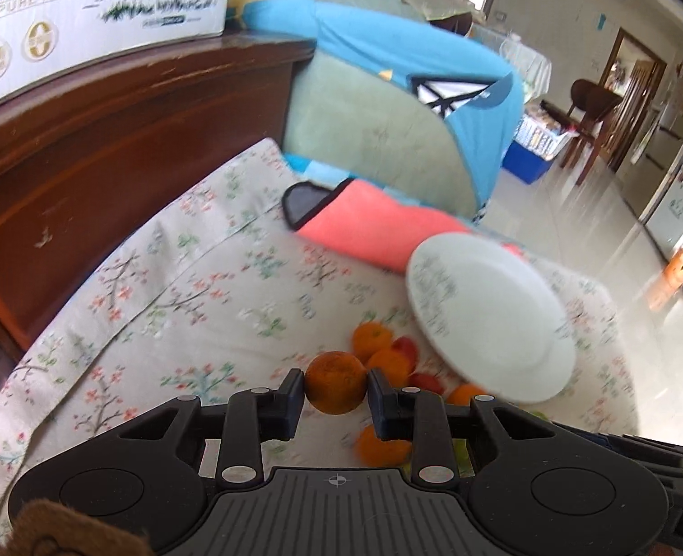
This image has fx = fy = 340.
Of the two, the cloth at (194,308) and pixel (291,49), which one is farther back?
Pixel (291,49)
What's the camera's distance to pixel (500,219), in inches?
47.7 in
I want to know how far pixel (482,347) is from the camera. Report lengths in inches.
11.0 in
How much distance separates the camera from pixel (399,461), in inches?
7.4 in
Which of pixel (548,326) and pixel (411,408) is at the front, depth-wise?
Pixel (411,408)
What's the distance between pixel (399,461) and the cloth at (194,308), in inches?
7.6 in
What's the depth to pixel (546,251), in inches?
44.8 in
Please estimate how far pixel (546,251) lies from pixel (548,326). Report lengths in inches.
40.0 in
